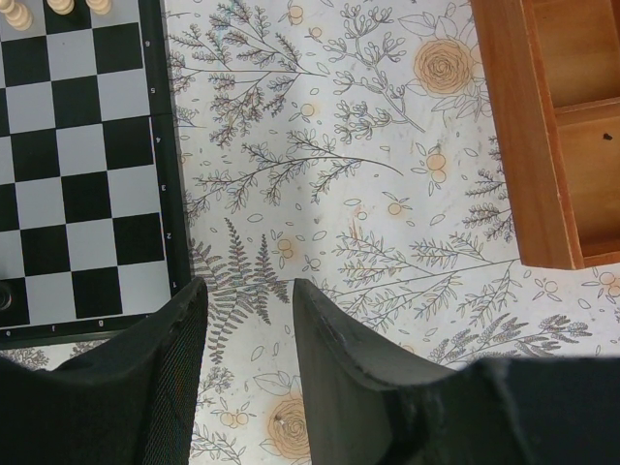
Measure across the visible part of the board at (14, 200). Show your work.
Real size ≈ 21.3 cm
Edges: (14, 29), (14, 346)
Size in pixels = 346 - 29 = 317 px
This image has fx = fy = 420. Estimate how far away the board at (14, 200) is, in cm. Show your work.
Distance from the camera = focal length × real size / size in pixels = 420 × 21.3 / 317 = 28.2 cm
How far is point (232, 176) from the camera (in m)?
0.289
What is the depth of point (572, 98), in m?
0.277
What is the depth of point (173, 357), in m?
0.087
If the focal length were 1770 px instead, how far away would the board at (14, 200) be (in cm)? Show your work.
Distance from the camera = focal length × real size / size in pixels = 1770 × 21.3 / 317 = 118.9 cm
